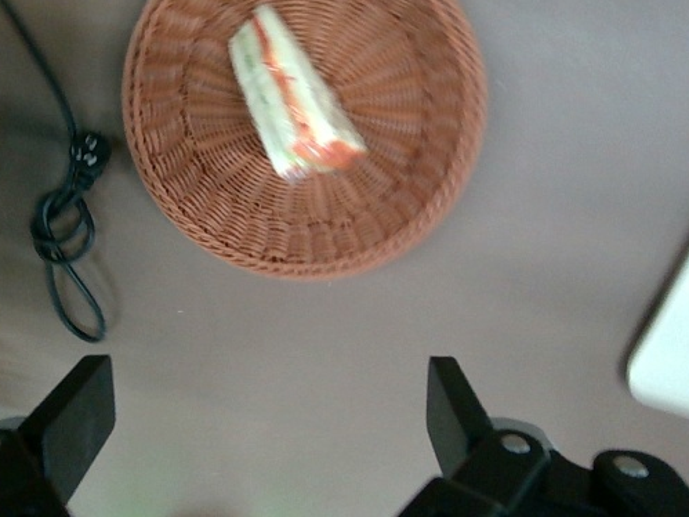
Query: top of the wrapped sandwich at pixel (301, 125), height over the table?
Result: The top of the wrapped sandwich at pixel (301, 125) is 13 centimeters above the table.
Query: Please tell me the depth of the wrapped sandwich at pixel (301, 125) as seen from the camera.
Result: The wrapped sandwich at pixel (301, 125) is at a depth of 37 centimeters.
